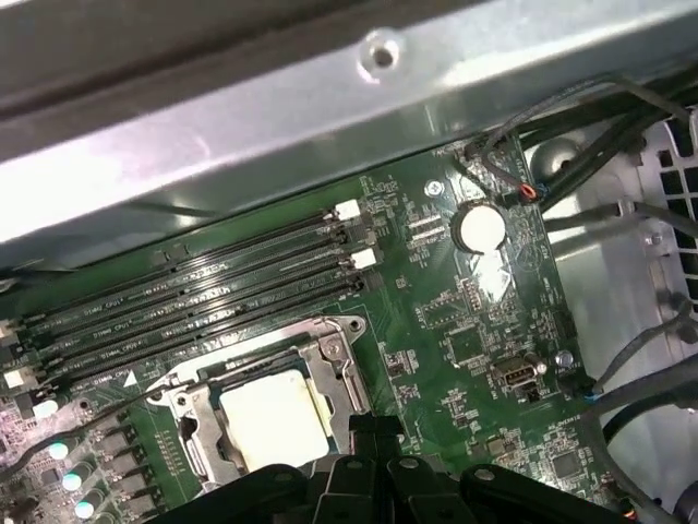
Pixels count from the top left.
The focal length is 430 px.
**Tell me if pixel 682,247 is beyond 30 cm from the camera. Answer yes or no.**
no

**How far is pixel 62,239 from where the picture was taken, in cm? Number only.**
13.5

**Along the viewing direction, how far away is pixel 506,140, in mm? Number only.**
192

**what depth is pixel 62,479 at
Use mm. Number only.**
187

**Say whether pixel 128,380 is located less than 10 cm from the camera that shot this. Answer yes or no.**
no

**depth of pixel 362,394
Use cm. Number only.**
19.4

